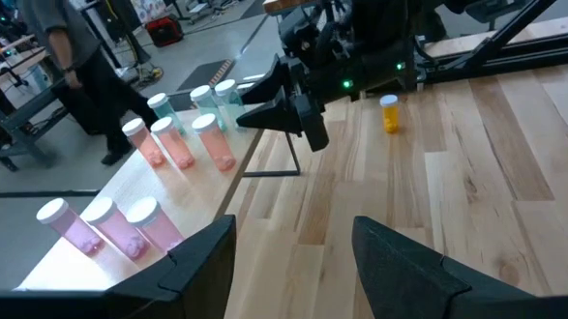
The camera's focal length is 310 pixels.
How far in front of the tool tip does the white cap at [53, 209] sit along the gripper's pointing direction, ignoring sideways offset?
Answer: about 6.3 in
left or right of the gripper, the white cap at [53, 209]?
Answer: left
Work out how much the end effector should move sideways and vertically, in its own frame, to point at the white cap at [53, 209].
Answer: left 8.3 in and down 2.7 in
